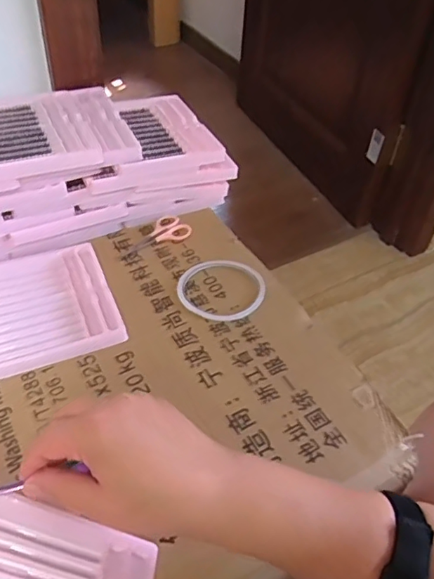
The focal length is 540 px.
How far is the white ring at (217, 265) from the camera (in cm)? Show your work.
Endpoints: (176, 290), (265, 290)
Actual size ≈ 9.5 cm
Size in pixels = 265 - 176 = 89 px
Depth = focal length * actual size / size in pixels = 540 * 9.5 / 89 = 57.6 cm
